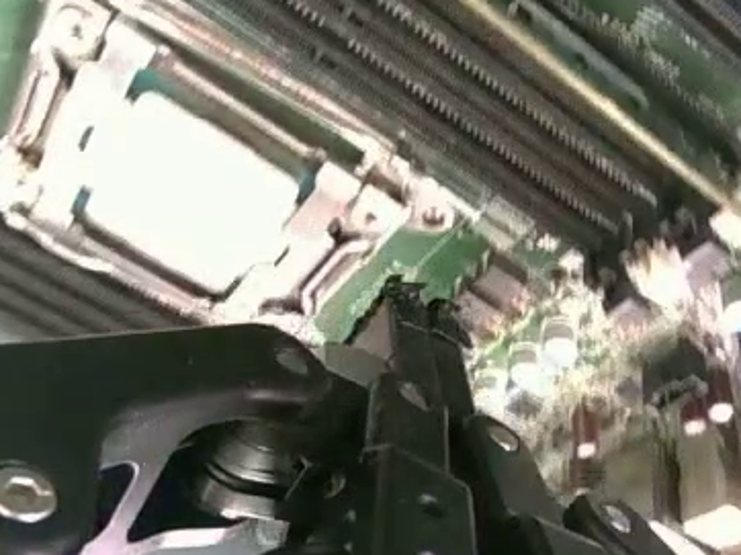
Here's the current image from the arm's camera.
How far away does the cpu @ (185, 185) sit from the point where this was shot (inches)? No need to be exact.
Around 7 in
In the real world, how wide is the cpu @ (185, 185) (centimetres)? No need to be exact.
Around 4 cm
